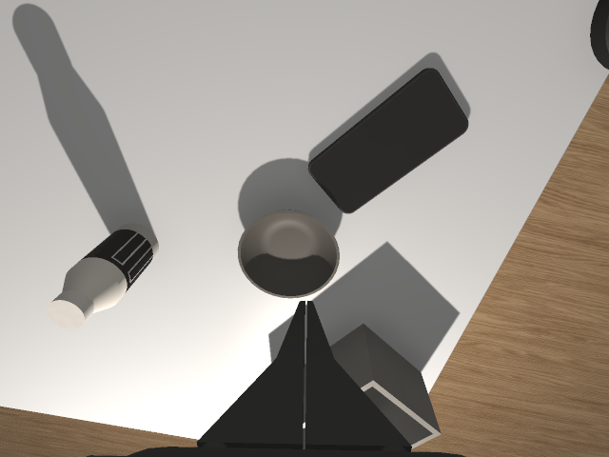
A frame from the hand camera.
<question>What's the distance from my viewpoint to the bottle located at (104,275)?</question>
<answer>approximately 301mm</answer>
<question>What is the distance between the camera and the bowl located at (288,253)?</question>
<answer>approximately 382mm</answer>
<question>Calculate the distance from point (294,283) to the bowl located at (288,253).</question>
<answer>approximately 34mm</answer>
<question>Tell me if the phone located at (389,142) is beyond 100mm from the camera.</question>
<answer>yep</answer>
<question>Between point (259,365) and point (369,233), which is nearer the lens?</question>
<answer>point (369,233)</answer>
